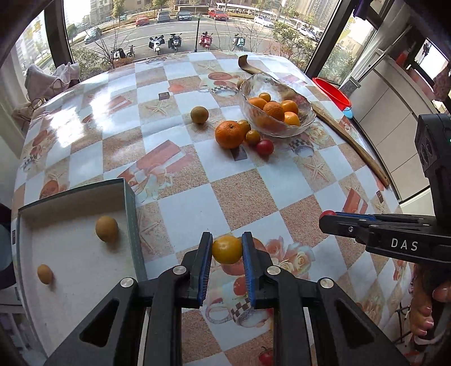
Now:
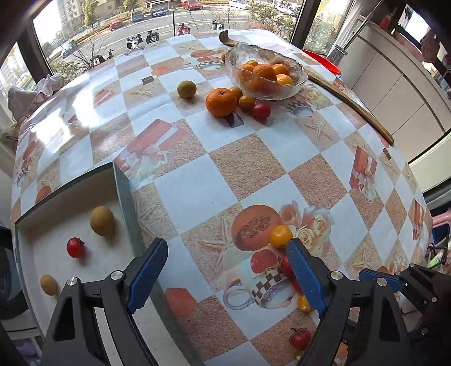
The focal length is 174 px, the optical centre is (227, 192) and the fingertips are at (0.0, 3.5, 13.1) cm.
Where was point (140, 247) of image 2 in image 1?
[139, 257]
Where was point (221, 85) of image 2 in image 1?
[232, 115]
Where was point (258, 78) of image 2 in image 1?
[266, 116]
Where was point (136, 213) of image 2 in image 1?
[138, 227]
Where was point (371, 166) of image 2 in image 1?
[361, 208]
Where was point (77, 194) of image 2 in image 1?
[85, 199]
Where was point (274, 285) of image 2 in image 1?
[251, 307]
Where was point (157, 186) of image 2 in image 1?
[160, 206]
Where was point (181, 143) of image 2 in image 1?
[187, 169]
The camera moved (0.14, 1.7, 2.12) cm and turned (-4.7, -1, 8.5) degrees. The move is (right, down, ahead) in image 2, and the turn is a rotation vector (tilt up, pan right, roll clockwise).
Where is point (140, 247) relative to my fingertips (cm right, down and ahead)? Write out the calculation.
In image 1: (139, 257)
Lens distortion: too large to triangulate
Depth ≈ 13.2 cm
Right of the camera ≈ -7.5 cm
Down from the camera ≈ 4.7 cm
Offset = (right, down, depth) - fingertips = (-7.5, 4.7, 13.2) - (0.0, 3.5, 13.1) = (-7.5, 1.2, 0.1) cm
Would the fingertips close on that exact spot? no
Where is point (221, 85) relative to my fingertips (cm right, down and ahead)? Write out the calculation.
In image 1: (232, 115)
Lens distortion: too large to triangulate
Depth ≈ 23.3 cm
Right of the camera ≈ -0.9 cm
Down from the camera ≈ -16.7 cm
Offset = (right, down, depth) - fingertips = (-0.9, -16.7, 23.3) - (0.0, 3.5, 13.1) = (-0.9, -20.2, 10.2) cm
Would the fingertips close on that exact spot? no
